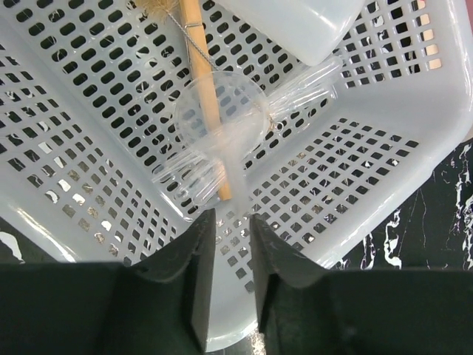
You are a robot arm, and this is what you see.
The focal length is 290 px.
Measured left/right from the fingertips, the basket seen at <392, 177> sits 109 millimeters right.
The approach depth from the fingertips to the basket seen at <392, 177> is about 49 millimeters.
